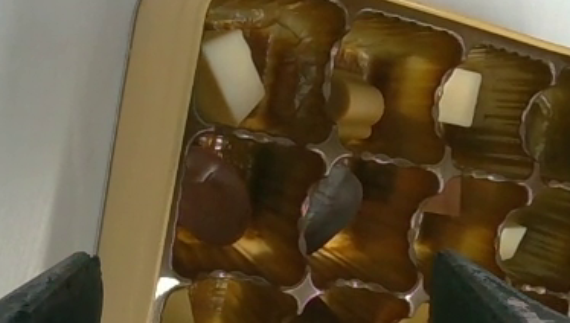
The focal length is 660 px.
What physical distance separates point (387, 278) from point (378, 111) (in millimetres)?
56

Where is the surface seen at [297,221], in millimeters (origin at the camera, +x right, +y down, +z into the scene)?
(4, 19, 206)

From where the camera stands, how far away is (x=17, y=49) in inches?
7.74

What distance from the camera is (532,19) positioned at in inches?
11.35

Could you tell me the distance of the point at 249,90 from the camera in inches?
7.95

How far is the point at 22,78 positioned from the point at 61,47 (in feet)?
0.05

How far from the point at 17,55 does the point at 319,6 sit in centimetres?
9.1

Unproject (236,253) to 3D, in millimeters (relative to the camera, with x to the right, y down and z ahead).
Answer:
(-16, 30, 212)

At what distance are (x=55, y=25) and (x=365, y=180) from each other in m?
0.11

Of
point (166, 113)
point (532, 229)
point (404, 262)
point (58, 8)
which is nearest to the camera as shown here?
point (166, 113)

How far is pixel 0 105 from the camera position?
19.8 cm

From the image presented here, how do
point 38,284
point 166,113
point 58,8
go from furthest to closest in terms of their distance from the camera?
point 58,8 → point 166,113 → point 38,284

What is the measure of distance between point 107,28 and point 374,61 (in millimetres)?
88

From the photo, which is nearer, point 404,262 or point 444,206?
point 404,262

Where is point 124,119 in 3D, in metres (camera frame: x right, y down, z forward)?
(-0.051, -0.013, 0.209)

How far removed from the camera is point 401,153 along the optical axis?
22.3 centimetres

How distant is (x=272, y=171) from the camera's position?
213mm

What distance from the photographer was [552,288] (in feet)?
0.87

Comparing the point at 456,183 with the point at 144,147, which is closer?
the point at 144,147

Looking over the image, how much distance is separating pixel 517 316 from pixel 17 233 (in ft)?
0.53

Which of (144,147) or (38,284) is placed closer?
(38,284)

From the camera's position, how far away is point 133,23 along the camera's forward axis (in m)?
0.21

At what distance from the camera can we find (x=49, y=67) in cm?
20.2
